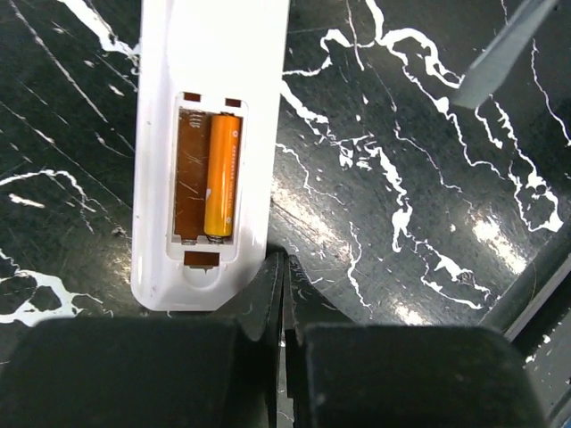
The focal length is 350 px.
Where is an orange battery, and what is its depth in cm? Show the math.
Pixel: (225, 133)
Endpoints: (216, 242), (226, 115)
Apparent span = sqrt((226 - 216)^2 + (242 - 115)^2) = 127 px
True span: about 4.7 cm
Distance from the camera = focal length * true span / apparent span = 350 * 4.7 / 127 = 13.0 cm
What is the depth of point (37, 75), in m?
0.120
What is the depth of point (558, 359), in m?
0.205
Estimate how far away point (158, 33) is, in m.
0.112
